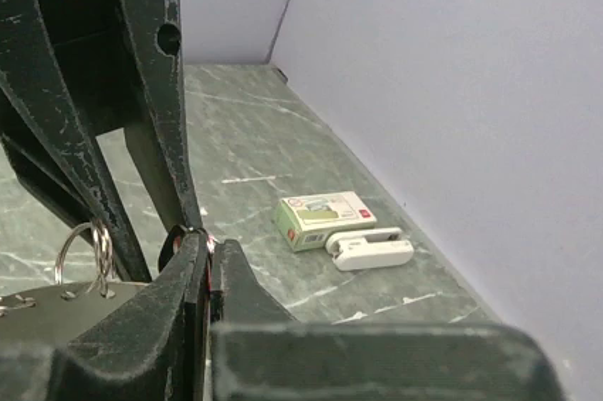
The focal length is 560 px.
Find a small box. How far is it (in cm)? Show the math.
Location: (305, 220)
Opposite edges: (276, 227), (370, 211)
Size in the image = sqrt((370 - 276)**2 + (227 - 211)**2) = 95 px
True size ~ 11.7 cm
Distance from the camera = focal length * true size / size in the image = 560 * 11.7 / 95 = 69.0 cm
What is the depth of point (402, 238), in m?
0.667
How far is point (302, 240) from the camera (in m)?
0.626
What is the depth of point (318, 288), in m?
0.603
